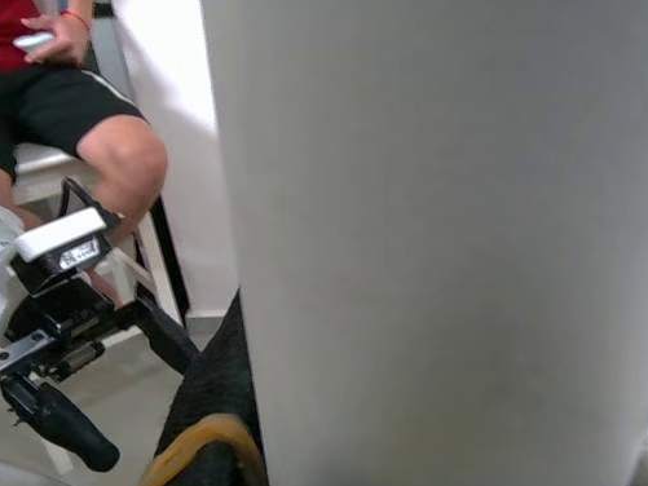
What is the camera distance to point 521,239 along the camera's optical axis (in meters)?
0.045

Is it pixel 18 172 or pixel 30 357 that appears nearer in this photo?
pixel 30 357

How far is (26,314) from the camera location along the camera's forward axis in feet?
1.047

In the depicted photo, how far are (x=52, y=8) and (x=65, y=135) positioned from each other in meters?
0.324

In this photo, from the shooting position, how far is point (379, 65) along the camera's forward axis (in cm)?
4.0

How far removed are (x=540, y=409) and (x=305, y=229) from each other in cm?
3.1

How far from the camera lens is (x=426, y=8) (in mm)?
38

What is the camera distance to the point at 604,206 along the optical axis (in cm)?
4.3

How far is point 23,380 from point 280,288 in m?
0.305

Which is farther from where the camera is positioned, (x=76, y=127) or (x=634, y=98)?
(x=76, y=127)

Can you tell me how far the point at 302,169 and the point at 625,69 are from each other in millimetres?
27

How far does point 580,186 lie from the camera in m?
0.042

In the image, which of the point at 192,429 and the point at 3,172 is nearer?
the point at 192,429

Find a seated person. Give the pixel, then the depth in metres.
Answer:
(29, 79), 1.013 metres

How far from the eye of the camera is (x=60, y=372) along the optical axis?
326mm

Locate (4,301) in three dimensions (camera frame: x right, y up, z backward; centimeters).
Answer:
(-18.6, -3.4, -31.1)

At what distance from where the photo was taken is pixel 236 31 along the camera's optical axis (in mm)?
44

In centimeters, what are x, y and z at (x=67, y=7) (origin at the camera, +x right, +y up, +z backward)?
(-52.0, 48.0, -107.7)
